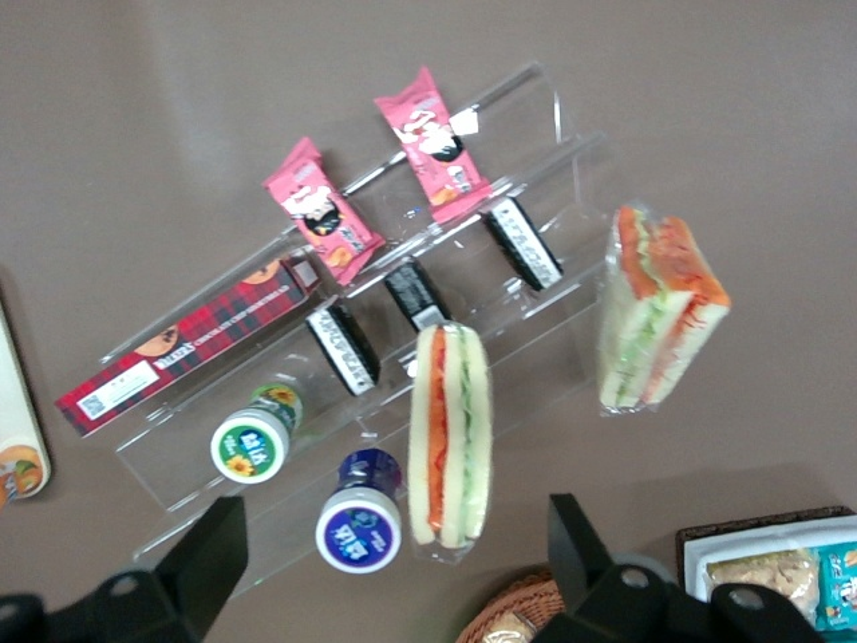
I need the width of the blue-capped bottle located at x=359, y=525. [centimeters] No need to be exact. Around 5 centimeters.
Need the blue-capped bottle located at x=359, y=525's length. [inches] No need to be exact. Around 4 inches.
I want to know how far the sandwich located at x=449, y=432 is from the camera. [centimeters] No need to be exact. Around 34 centimeters.
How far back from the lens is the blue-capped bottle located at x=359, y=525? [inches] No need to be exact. Around 13 inches.
